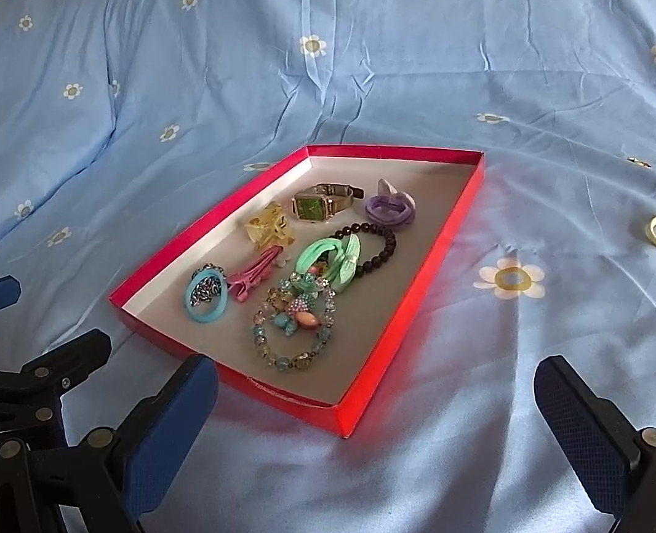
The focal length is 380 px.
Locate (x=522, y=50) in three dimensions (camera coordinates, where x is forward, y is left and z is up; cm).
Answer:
(45.6, -29.2, 33.4)

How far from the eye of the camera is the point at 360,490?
0.14 m

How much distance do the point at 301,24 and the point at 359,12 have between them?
0.10 metres

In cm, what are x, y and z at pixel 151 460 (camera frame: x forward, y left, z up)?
(6.9, 4.0, -4.3)

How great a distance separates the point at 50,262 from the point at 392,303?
1.479 feet

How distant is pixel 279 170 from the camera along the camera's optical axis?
40.5 cm

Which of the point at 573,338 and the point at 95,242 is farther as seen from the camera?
the point at 95,242

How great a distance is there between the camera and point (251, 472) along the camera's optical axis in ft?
0.49

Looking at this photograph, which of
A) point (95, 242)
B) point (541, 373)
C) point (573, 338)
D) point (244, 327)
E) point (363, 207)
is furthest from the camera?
point (95, 242)

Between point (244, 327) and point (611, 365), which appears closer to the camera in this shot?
point (611, 365)

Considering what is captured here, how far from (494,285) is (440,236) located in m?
0.05

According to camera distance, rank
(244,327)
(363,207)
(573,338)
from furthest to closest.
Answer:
(363,207), (244,327), (573,338)

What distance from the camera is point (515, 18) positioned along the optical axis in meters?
0.45

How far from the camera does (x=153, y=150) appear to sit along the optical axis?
640 mm

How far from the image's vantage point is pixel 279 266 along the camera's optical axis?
293mm

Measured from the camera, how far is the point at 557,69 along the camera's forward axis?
43.2cm

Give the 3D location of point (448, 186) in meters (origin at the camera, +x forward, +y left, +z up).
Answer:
(0.336, -0.113, 0.075)

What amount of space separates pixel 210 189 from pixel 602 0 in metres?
0.66

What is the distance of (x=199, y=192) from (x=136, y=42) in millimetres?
602

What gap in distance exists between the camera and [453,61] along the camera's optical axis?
506 millimetres

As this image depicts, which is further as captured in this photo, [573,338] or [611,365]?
[573,338]

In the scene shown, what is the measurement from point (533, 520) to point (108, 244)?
424mm

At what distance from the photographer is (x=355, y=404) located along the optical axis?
0.16 m
